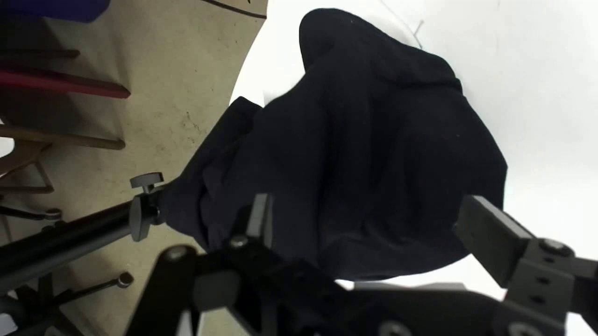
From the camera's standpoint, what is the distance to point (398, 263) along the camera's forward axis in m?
0.262

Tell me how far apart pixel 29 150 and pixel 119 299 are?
87.2cm

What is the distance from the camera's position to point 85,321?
1812 mm

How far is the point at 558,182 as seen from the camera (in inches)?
16.47

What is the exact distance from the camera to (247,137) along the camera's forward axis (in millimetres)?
233

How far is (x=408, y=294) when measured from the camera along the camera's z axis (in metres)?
0.095

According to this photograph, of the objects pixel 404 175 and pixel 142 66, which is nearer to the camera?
pixel 404 175

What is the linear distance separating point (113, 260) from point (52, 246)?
1.647 m

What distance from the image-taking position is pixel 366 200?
0.213 metres

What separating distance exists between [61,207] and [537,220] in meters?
1.981

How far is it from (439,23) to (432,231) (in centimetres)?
31.0

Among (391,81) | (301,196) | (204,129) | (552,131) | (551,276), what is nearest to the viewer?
(551,276)

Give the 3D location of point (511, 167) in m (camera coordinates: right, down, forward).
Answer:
(0.266, -0.002, 0.431)

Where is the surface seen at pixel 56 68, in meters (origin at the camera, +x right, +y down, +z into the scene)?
(-1.124, -0.468, 1.587)

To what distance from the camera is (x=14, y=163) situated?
1198 mm

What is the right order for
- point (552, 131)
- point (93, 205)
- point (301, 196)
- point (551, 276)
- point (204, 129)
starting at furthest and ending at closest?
point (93, 205)
point (204, 129)
point (552, 131)
point (301, 196)
point (551, 276)

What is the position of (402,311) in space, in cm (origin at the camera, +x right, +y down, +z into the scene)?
(2.6, 3.6, 8.7)

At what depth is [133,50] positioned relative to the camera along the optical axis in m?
1.452

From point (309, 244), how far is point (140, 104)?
1.479 m

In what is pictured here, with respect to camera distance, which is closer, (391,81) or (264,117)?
(264,117)

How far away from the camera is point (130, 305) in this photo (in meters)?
1.696

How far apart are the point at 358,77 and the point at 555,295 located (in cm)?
17.0

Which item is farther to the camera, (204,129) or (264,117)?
(204,129)
